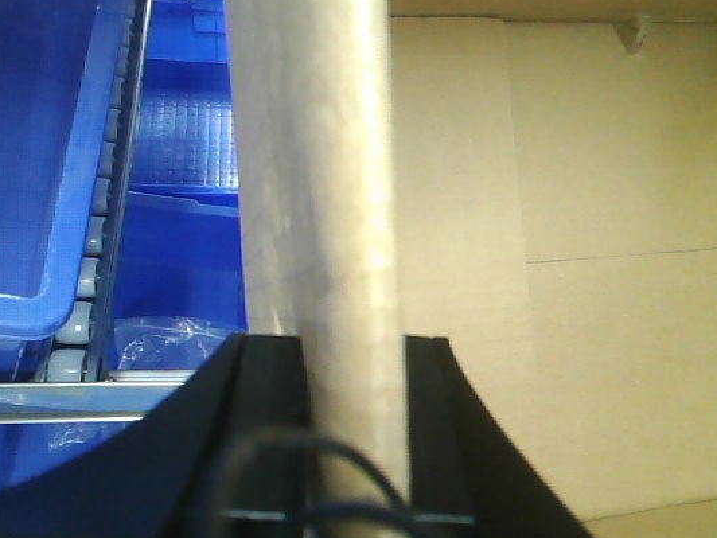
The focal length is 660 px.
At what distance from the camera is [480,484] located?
0.081 meters

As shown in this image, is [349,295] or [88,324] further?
[88,324]

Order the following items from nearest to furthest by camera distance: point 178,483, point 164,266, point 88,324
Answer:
1. point 178,483
2. point 88,324
3. point 164,266

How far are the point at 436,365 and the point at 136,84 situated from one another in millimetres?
509

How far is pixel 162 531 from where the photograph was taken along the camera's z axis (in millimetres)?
61

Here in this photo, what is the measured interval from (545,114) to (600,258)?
8.1 cm

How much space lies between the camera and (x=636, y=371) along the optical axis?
35.8cm

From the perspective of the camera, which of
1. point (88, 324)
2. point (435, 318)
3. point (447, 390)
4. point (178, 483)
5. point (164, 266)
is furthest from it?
point (164, 266)

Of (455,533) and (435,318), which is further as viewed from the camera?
(435,318)

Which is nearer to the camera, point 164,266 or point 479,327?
point 479,327

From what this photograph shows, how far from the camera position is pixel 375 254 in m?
0.086

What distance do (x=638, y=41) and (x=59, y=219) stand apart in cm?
33.6

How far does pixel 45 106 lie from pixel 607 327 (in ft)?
1.485

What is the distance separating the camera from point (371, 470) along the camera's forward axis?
86 millimetres

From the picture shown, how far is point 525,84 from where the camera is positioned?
354mm

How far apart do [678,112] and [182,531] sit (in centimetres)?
38.2

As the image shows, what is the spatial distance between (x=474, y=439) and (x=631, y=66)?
342mm

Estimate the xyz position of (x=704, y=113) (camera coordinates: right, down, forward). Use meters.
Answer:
(0.192, -0.087, 0.380)

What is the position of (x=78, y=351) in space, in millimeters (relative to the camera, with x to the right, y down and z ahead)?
(-199, 59, 471)

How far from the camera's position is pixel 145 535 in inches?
2.33

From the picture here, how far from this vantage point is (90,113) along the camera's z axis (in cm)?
40.4

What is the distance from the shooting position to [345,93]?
8.5cm

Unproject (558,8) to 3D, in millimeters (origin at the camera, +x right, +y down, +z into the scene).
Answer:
(104, -136, 348)
